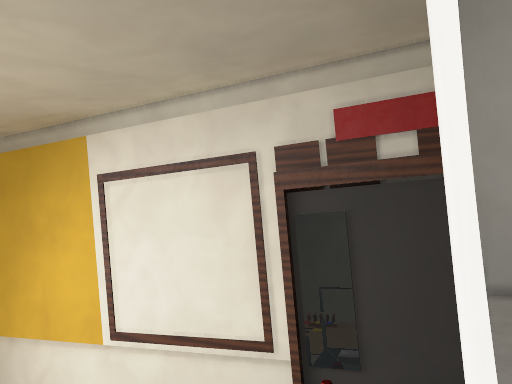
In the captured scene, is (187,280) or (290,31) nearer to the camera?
(290,31)

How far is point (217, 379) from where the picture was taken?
2.619 meters

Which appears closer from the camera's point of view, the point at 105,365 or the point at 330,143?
the point at 330,143

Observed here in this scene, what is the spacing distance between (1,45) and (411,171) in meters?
1.882

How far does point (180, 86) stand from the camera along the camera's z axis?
2.480 m

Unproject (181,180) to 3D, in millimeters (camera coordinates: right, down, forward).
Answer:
(-475, -73, 2623)

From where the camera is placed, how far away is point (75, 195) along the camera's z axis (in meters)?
3.013

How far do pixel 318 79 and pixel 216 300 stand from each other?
1.447 metres

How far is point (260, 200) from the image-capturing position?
2396 mm

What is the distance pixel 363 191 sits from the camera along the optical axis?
6.940ft

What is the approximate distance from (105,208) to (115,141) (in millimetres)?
475

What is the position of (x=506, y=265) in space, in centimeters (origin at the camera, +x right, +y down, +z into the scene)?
(68.7, 20.2, 112.8)

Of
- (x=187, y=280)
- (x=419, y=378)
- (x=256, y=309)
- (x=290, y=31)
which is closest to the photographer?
(x=290, y=31)

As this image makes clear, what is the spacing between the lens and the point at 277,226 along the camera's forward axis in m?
2.354

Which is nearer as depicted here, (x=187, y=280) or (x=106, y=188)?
(x=187, y=280)

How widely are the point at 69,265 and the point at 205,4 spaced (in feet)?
7.597

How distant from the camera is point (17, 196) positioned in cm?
327.8

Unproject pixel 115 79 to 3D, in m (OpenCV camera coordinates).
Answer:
(-0.766, -0.613, 2.242)

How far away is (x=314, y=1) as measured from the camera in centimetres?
155.1

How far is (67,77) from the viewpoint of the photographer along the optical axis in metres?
2.140

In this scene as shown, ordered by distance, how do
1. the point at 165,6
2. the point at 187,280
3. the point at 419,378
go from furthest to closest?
the point at 187,280 > the point at 419,378 > the point at 165,6

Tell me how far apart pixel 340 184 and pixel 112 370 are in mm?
2156

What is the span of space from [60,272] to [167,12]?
2.314 metres
